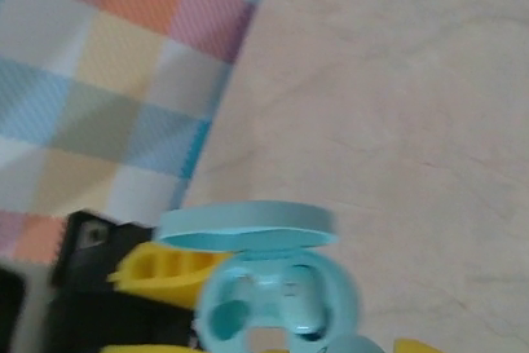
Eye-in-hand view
Plotting raw top-origin pixel (x, y) centers on a standard y-up chart, which point sits nearer the chart's top, the lid at 254,225 or the earbud at 300,300? the earbud
Sliding a ruler held flat across the picture from its bottom edge upward, which of the lid at 254,225 or the earbud at 300,300 does the ruler reach first? the earbud
